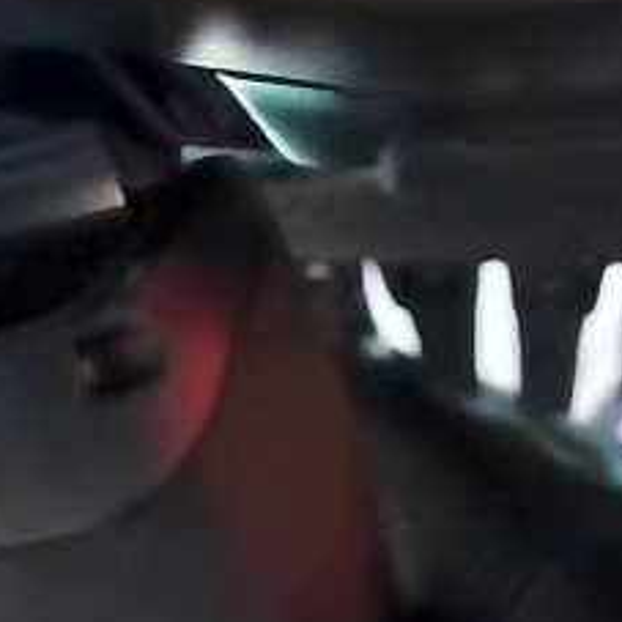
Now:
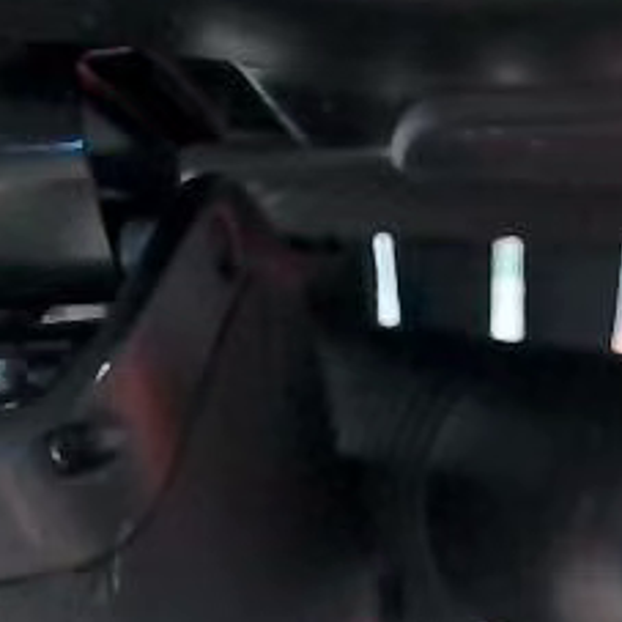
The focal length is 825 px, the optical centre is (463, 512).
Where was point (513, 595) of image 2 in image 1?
on the gripper
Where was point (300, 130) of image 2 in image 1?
on the gripper
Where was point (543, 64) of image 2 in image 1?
on the gripper
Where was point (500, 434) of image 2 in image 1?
moved
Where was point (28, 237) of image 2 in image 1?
on the gripper
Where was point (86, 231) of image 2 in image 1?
on the gripper
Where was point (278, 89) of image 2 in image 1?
on the gripper
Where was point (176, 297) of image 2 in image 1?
on the gripper
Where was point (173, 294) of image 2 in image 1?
on the gripper
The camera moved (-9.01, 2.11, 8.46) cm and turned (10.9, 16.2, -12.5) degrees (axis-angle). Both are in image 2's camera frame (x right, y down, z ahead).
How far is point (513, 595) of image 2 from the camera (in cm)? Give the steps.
In image 1: it moves with the camera, so can't triangulate
Depth ≈ 7.9 cm
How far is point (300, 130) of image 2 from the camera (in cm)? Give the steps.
In image 1: it moves with the camera, so can't triangulate
Depth ≈ 6.3 cm
